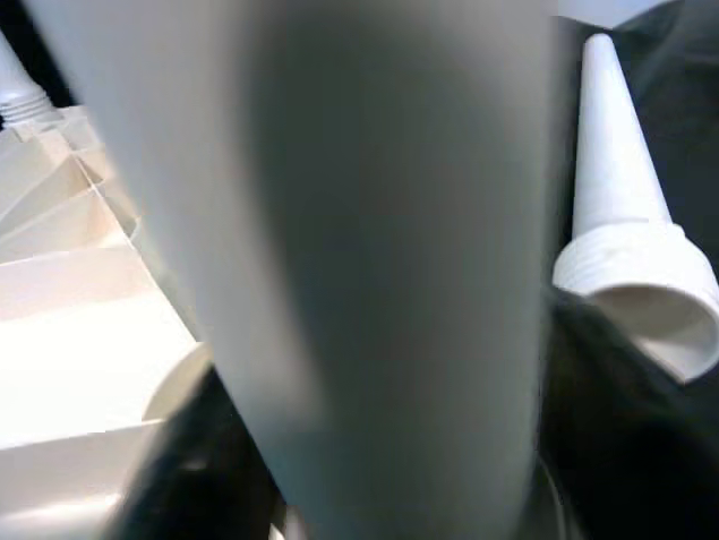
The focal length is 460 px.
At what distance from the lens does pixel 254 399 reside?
58 mm

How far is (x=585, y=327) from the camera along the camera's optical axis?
6.8cm

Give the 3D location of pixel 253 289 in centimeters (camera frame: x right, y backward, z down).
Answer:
(-1.2, -5.4, 0.2)

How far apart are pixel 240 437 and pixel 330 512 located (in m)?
0.016

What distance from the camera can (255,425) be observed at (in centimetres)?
6.0

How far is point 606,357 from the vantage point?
0.064m

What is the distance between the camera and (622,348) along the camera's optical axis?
6.5cm

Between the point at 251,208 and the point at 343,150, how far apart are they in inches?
0.47

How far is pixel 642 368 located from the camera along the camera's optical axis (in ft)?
0.205

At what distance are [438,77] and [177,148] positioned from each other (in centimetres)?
2.7

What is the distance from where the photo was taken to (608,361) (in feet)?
0.207

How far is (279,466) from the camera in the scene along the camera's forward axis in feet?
0.208

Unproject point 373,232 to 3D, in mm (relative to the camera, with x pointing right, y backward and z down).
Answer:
(1, -49, -4)

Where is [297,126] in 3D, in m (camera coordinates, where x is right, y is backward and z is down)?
(-0.006, -0.046, -0.015)

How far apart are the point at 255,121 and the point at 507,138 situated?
2.7 cm

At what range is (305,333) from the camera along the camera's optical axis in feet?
0.181
